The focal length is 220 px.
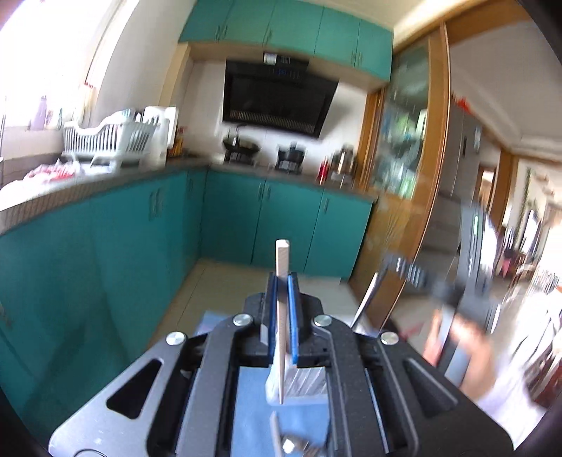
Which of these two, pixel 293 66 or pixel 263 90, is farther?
pixel 263 90

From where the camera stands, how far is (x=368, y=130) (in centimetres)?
181.3

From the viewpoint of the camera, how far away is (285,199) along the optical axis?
1.531 meters

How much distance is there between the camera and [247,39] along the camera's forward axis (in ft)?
3.956

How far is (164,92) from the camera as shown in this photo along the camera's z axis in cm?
127.6

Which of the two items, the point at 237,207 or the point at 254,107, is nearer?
the point at 237,207

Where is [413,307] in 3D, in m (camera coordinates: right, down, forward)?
(1.155, 0.736, 1.538)

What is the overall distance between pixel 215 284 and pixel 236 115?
1.405 metres

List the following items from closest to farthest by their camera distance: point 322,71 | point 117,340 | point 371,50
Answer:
point 117,340 → point 371,50 → point 322,71

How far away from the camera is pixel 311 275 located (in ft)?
5.677

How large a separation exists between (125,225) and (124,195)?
0.096 m

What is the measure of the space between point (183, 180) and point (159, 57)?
3.474 ft

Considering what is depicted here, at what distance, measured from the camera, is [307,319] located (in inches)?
3.21

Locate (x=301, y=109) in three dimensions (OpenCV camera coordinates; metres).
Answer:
(0.170, -0.964, 1.646)

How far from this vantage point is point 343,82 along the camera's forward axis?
1.694 meters

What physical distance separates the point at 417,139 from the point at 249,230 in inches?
53.07

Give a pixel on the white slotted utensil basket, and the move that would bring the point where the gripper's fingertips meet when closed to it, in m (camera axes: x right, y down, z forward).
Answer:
(302,385), offset (0.034, 0.231, 0.149)

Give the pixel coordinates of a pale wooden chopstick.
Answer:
[282,338]

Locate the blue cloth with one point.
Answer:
(253, 415)

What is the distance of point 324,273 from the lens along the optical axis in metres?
1.735

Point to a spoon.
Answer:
[288,446]
